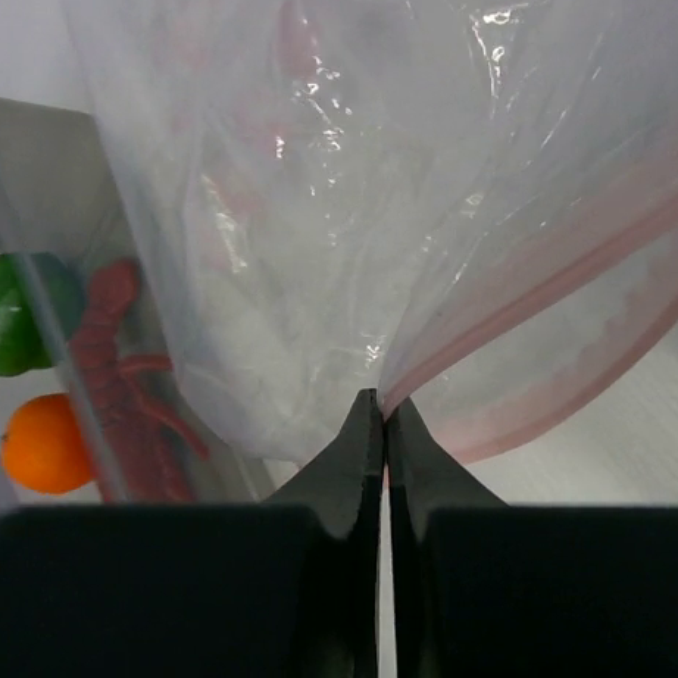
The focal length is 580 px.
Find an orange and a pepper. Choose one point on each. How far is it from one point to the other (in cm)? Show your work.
Orange: pixel (46, 444), depth ≈ 41.0 cm
Pepper: pixel (5, 312), depth ≈ 40.7 cm
Offset across the image ≈ 9.9 cm
Depth offset = 41.0 − 40.7 = 0.3 cm
Total distance = √(offset across the image² + depth offset²) = √(9.9² + 0.3²) = 9.9 cm
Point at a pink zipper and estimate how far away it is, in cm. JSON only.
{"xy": [624, 250], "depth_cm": 16.5}
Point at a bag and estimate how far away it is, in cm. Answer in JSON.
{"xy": [359, 163], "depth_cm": 22.5}
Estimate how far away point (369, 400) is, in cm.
13.6
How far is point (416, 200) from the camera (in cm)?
21.1
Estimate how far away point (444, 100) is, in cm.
19.4
